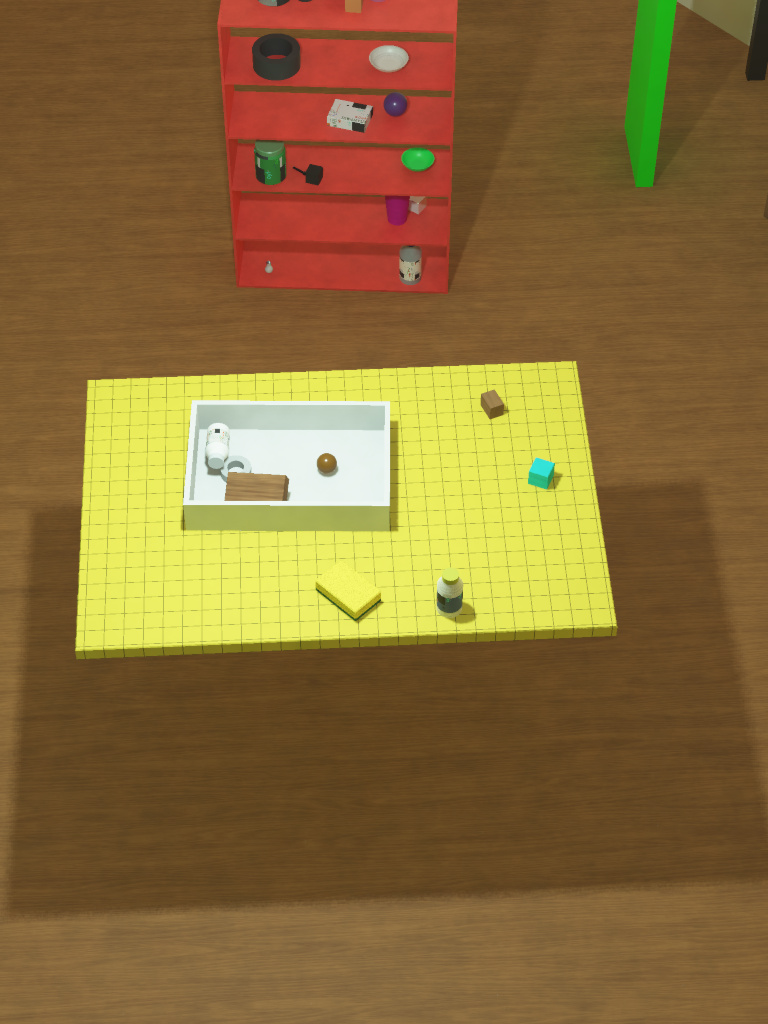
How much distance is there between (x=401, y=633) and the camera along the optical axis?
12.593ft

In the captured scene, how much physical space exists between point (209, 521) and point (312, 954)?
0.893 metres

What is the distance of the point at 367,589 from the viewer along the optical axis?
152.17 inches

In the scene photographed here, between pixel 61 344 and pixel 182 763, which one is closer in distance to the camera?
pixel 182 763

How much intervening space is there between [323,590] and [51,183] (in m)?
2.137

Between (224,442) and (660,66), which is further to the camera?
(660,66)

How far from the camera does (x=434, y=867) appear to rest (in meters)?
4.304

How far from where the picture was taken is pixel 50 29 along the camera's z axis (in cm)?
601.2

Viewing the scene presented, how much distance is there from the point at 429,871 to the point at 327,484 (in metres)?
0.836

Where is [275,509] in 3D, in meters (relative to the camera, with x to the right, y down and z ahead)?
(-0.200, -0.005, 3.941)

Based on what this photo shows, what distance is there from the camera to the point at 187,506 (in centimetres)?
393.5

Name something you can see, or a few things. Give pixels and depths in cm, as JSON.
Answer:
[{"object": "ball", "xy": [326, 463], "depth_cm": 404.5}, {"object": "bottle", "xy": [449, 593], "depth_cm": 380.6}]

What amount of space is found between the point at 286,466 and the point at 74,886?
96.1 cm

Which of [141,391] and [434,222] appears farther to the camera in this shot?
[434,222]

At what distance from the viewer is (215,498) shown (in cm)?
403.5

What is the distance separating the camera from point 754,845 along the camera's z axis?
4337mm

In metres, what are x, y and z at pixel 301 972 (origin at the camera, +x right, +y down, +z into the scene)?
(-0.160, 0.896, 4.156)

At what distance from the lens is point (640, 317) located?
17.360 feet
